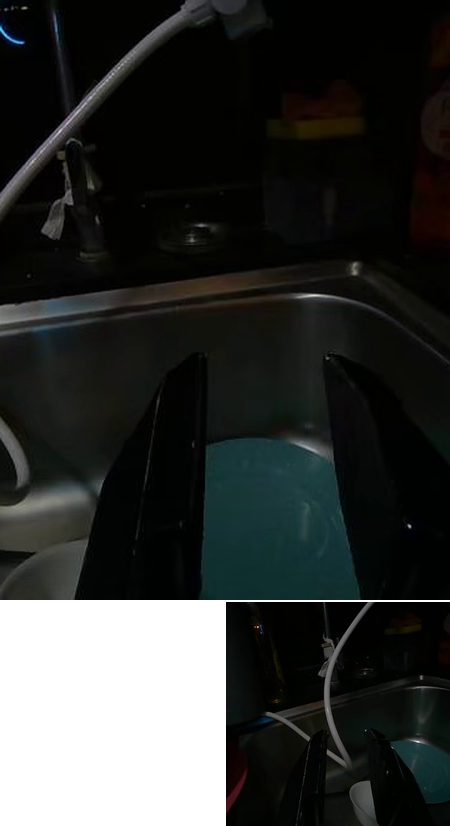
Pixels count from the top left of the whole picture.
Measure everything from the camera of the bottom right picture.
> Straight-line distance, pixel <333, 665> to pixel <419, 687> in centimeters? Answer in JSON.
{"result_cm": 29.2}
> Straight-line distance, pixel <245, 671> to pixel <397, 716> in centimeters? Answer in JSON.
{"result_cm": 39.7}
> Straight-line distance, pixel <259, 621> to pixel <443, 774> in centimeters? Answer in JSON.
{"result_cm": 53.3}
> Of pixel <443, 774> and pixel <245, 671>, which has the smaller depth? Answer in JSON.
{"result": "pixel <245, 671>"}
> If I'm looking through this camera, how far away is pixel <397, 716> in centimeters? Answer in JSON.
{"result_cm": 54.7}
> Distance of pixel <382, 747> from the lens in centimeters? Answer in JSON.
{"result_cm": 8.4}
